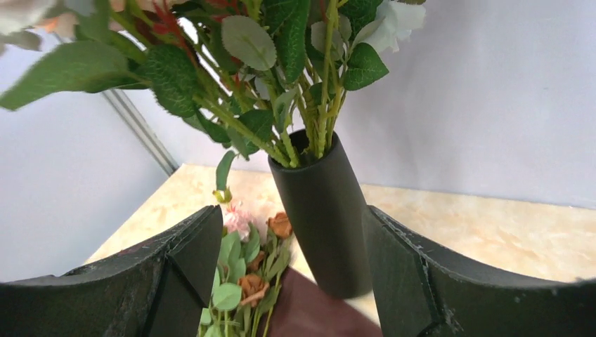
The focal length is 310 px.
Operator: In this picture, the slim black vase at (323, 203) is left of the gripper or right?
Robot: right
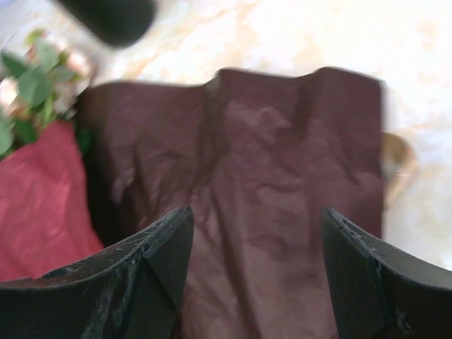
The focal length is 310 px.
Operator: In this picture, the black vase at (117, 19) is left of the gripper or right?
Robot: left
